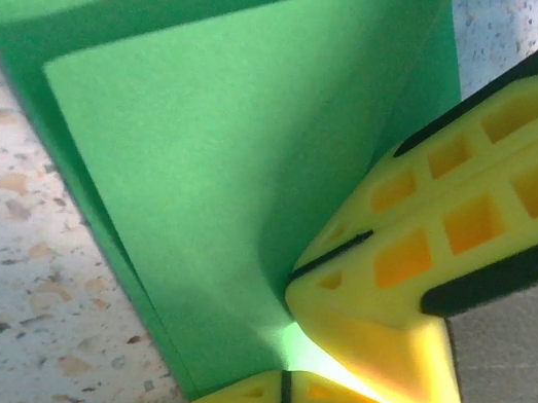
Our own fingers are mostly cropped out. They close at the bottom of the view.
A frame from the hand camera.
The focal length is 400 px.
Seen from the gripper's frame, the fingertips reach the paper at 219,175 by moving 1.2 cm left, 5.1 cm up and 0.2 cm forward.
